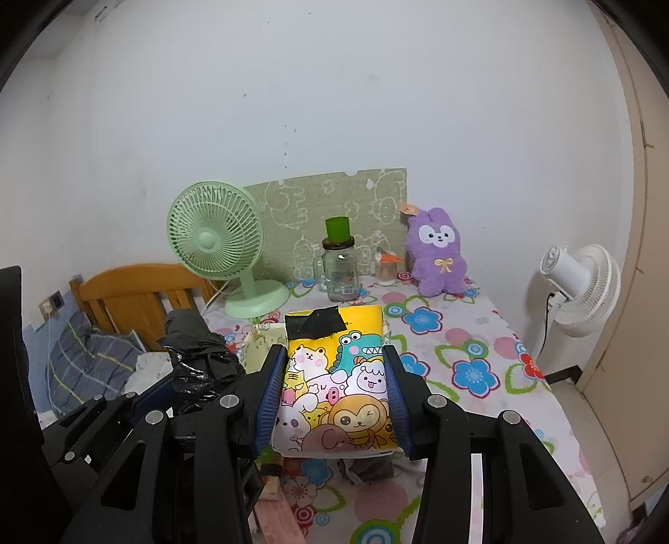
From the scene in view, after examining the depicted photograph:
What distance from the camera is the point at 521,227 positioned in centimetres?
61.5

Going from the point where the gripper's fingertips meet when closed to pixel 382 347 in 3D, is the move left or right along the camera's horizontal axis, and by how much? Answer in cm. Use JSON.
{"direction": "right", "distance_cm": 2.1}

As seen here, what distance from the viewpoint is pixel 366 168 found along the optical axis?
1.945ft

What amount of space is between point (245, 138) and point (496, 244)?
76.7 centimetres

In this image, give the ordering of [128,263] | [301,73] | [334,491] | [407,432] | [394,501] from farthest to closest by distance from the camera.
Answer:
[128,263] → [301,73] → [334,491] → [394,501] → [407,432]

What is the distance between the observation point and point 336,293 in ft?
1.934

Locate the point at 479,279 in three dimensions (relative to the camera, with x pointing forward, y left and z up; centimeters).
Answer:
(70.2, -45.3, 2.3)

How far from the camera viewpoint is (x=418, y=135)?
541 mm

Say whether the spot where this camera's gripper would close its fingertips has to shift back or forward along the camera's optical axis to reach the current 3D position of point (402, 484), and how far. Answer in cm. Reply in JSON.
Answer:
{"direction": "forward", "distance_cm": 9.0}

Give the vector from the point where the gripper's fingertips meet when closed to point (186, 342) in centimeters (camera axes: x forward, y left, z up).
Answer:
(1.5, 9.5, 0.1)

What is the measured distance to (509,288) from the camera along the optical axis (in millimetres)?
705

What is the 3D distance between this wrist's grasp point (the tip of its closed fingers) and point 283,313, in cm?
47.5

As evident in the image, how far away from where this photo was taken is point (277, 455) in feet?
0.823

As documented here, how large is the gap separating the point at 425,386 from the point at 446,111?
68.7 centimetres

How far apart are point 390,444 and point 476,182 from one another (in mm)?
704

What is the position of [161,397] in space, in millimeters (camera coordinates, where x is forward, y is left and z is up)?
(111, 96, -62)

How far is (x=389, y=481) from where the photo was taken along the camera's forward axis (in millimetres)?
225

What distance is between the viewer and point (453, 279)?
54.5 centimetres

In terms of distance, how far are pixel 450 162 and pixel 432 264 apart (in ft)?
0.930

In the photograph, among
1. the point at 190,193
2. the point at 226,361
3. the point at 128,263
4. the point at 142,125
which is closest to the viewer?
the point at 226,361

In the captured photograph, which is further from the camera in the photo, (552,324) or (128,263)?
(128,263)

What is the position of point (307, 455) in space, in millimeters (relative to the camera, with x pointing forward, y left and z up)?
(90, 10, -69)

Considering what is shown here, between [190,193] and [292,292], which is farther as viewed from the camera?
[292,292]

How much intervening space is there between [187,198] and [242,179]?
0.761 ft

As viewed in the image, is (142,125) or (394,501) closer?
(394,501)

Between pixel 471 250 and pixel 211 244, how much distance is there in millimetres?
668

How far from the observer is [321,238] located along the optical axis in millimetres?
686
